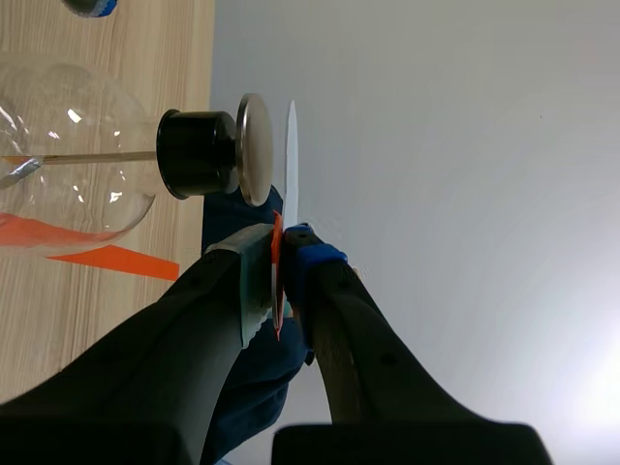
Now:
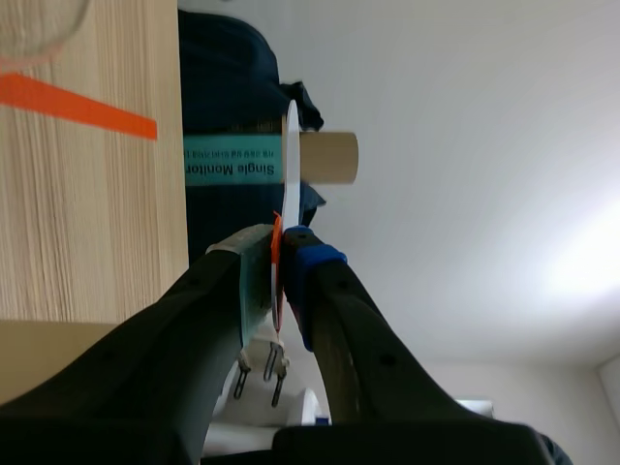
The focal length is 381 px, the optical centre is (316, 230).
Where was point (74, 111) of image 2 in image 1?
[115, 263]
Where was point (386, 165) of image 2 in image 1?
[389, 294]
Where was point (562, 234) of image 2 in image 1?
[577, 363]
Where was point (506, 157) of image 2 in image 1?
[505, 285]
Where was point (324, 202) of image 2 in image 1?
hidden
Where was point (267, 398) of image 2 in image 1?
out of view
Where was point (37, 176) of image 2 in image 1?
[78, 320]
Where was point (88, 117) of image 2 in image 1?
[125, 266]
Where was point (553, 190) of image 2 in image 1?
[558, 316]
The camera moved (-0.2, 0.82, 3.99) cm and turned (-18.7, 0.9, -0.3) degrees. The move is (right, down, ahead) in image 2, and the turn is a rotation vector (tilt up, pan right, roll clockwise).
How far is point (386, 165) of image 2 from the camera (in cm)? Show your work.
In image 1: (389, 294)
Lens distortion: small
Without the rotation = (389, 294) rotated by (18.7, -0.9, 0.3) degrees = (383, 169)
Parallax in y = 169 - 165 = 4 px, too small to triangulate
Depth by eye ≈ 110.5 cm
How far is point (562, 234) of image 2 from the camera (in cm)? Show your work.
In image 1: (577, 363)
Lens distortion: small
Without the rotation = (577, 363) rotated by (18.7, -0.9, 0.3) degrees = (554, 234)
Parallax in x = 554 - 562 = -8 px, too small to triangulate
Depth by eye ≈ 130.5 cm
